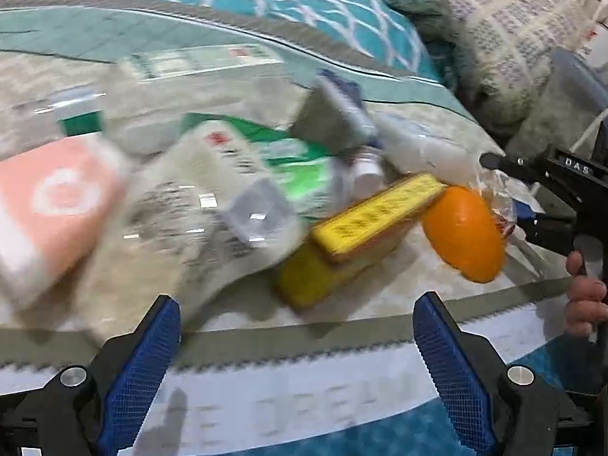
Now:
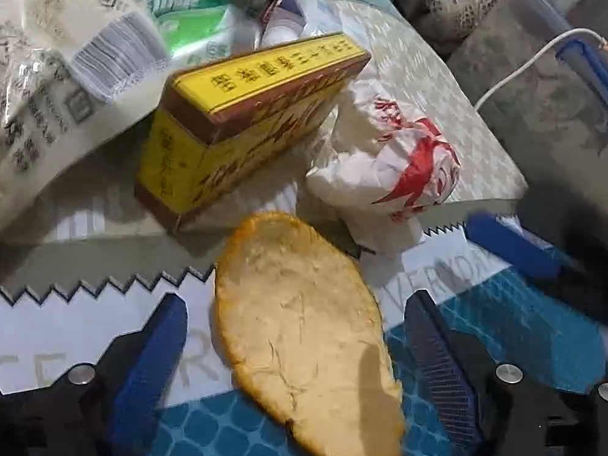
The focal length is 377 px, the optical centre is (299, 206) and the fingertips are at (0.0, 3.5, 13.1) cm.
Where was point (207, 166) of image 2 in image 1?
[330, 282]
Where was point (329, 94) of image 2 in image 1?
[414, 220]
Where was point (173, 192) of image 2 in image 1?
[303, 295]
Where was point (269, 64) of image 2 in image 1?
[372, 212]
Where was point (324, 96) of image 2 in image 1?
[410, 223]
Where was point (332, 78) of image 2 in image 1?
[418, 213]
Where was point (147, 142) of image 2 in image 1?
[284, 266]
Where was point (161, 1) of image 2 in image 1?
[275, 150]
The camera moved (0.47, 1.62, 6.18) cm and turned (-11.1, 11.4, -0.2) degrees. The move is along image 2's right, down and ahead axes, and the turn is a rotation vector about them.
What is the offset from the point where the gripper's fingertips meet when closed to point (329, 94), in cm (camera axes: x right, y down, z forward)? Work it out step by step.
Same point in image 1: (414, 220)
Lens distortion: too large to triangulate
Depth ≈ 16.9 cm
Right of the camera ≈ 1.4 cm
Down from the camera ≈ -5.2 cm
Offset = (right, down, depth) − fingertips = (1.4, -5.2, 16.9) − (0.0, 3.5, 13.1) = (1.4, -8.7, 3.8) cm
Would the fingertips close on that exact spot? no
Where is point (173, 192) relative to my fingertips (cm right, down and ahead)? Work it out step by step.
Same point in image 1: (303, 295)
Lens distortion: too large to triangulate
Depth ≈ 12.1 cm
Right of the camera ≈ -4.2 cm
Down from the camera ≈ -0.5 cm
Offset = (right, down, depth) − fingertips = (-4.2, -0.5, 12.1) − (0.0, 3.5, 13.1) = (-4.2, -4.0, -1.0) cm
Would the fingertips close on that exact spot? no
